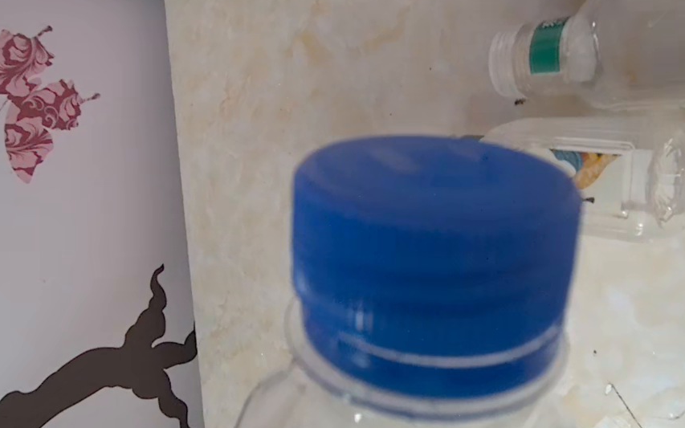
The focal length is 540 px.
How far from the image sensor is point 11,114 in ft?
2.339

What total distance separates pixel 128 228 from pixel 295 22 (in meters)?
0.397

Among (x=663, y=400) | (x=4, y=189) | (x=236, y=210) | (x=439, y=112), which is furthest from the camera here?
(x=4, y=189)

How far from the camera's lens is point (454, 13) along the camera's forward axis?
0.392m

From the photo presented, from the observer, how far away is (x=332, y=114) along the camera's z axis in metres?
0.505

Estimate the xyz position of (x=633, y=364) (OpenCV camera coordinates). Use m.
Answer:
(0.173, 0.083, 0.302)

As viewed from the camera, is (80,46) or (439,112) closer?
(439,112)

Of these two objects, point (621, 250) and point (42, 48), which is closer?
point (621, 250)

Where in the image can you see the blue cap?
[434, 263]

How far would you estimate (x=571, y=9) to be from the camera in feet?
1.056

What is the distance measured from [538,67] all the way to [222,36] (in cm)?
45.3

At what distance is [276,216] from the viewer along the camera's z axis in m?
0.589

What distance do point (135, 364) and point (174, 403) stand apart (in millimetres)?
80

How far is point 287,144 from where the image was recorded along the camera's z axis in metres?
0.565

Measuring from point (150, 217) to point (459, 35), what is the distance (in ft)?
1.847

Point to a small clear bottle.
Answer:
(611,171)

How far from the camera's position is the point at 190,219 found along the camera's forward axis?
2.455ft

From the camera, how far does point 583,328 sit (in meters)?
0.325

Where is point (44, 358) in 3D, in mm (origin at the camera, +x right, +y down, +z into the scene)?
(-363, 168, 712)
